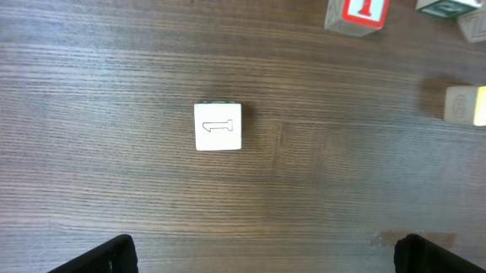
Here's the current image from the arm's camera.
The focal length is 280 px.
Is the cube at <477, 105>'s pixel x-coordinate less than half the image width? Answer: no
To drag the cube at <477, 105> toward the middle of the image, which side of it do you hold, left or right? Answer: left
